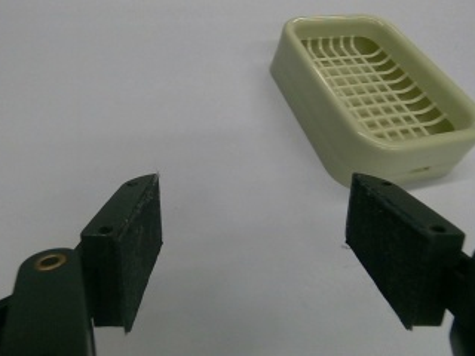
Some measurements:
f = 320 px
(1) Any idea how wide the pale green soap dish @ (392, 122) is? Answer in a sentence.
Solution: The real width of the pale green soap dish @ (392, 122) is roughly 12.9 cm.
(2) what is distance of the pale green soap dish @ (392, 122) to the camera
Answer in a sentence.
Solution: The depth of the pale green soap dish @ (392, 122) is 18.8 cm.
